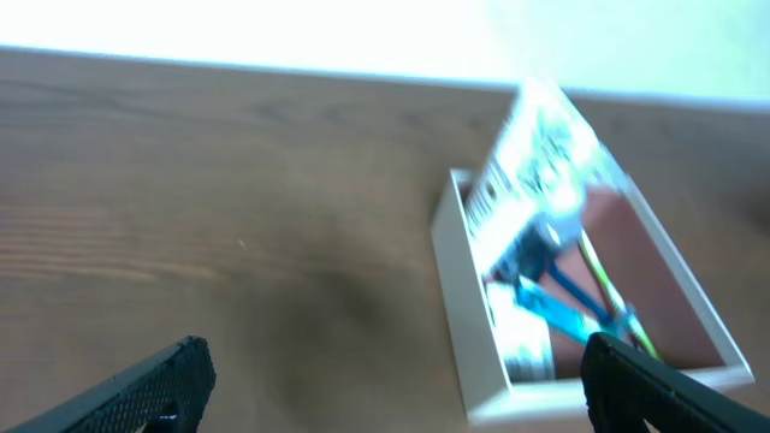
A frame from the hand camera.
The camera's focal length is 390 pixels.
fingertips—the white box near column 501, row 402 distance? Reply in plain English.

The white box near column 501, row 402 is 21.2 cm away.

